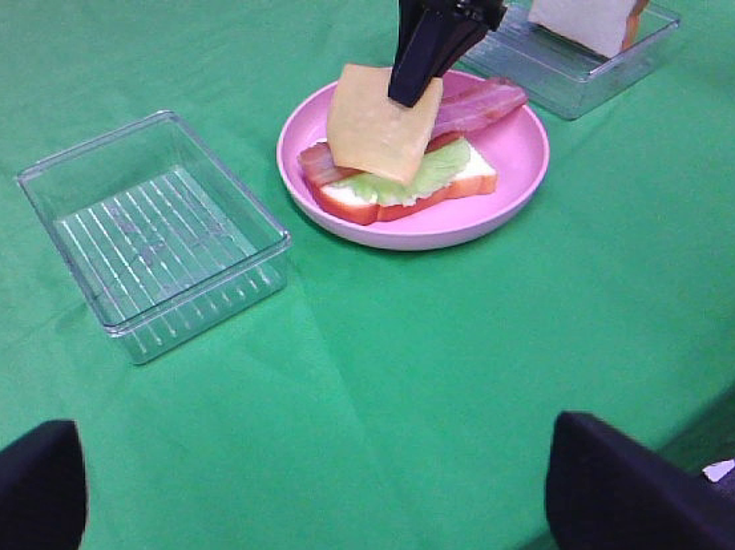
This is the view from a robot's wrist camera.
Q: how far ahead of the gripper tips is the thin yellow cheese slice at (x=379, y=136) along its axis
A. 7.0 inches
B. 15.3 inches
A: B.
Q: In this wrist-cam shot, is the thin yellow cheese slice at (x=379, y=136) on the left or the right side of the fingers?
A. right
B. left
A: A.
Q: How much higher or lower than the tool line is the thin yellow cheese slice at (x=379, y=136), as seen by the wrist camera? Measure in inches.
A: up by 0.3 inches
